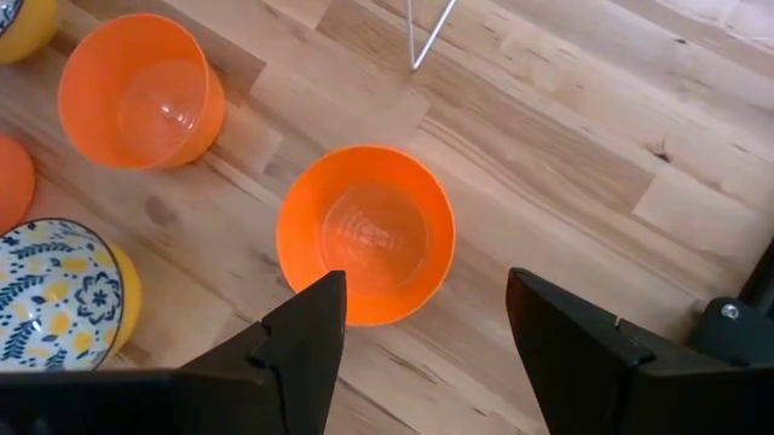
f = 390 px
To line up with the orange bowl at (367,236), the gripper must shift left.
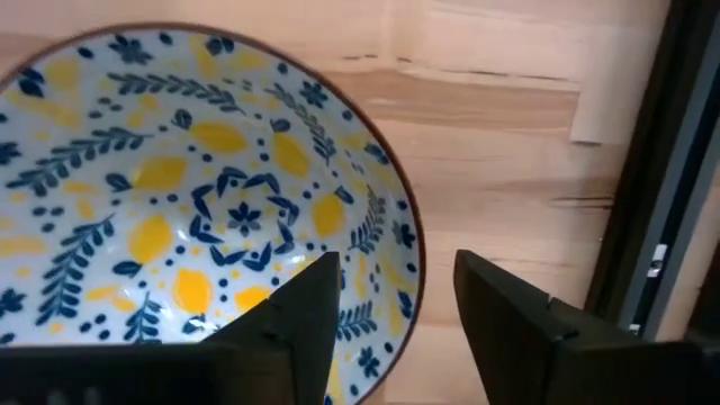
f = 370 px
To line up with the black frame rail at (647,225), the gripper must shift right.
